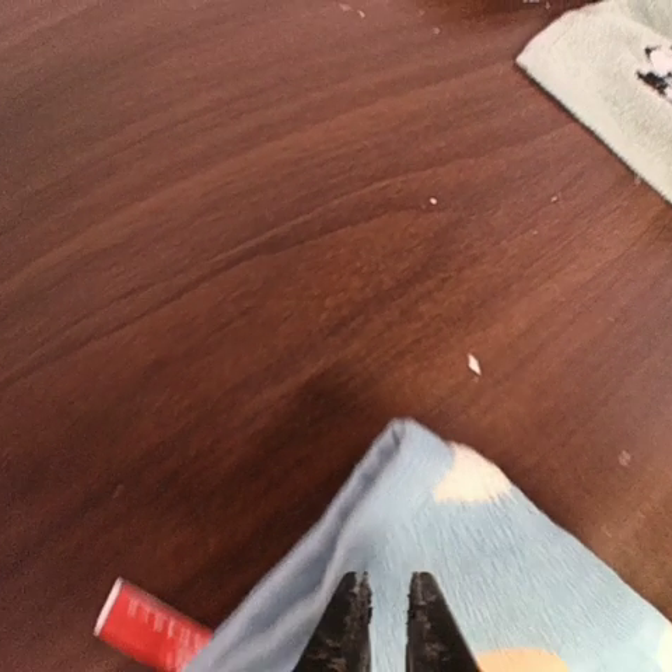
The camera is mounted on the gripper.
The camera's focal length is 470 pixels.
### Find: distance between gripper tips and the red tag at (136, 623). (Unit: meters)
About 0.072m.

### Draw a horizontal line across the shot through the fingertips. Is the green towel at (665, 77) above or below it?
Above.

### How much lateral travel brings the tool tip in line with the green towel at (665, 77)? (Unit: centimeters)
Right by 13.3cm.

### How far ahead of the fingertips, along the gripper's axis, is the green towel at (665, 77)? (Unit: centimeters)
About 14.9cm.

